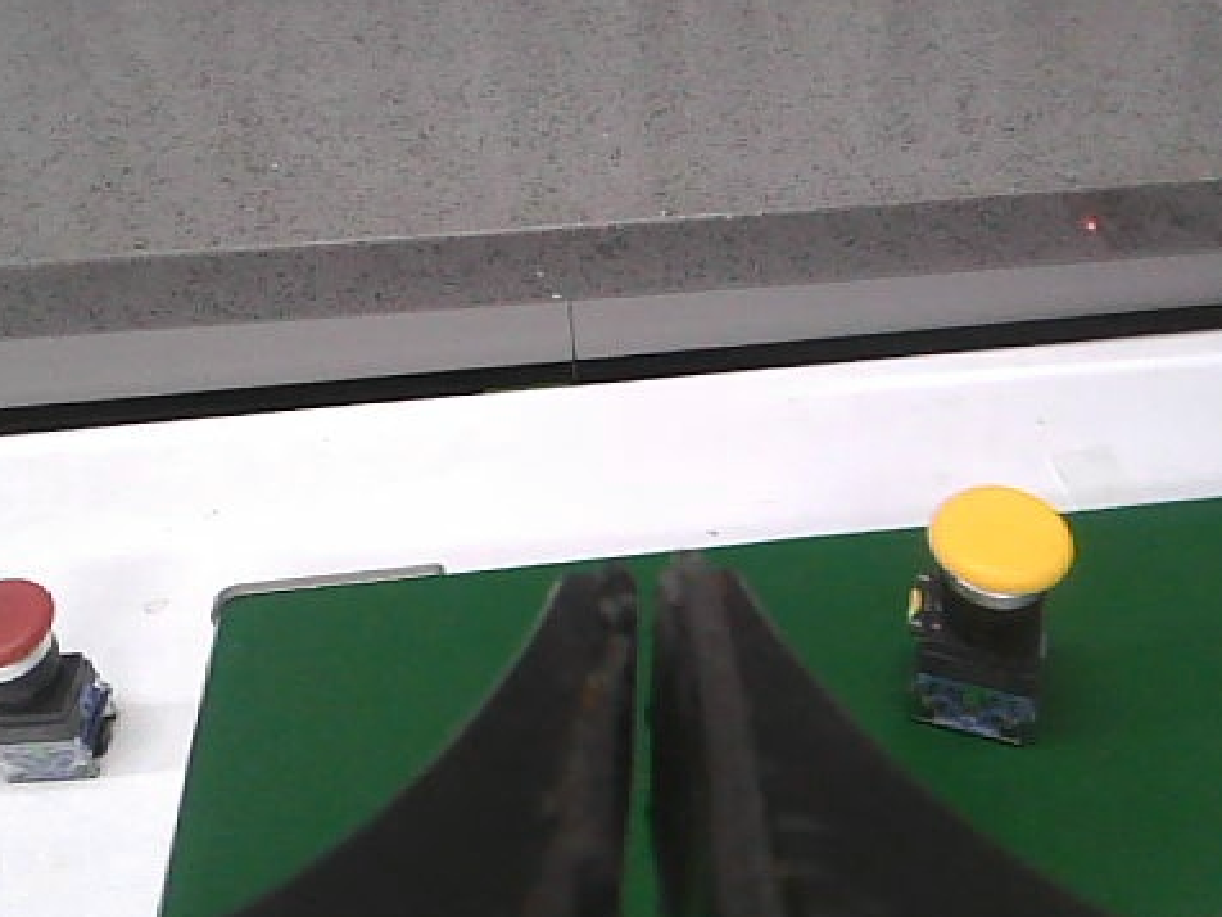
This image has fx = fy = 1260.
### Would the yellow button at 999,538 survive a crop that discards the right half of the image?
no

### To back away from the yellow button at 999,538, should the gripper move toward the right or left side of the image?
left

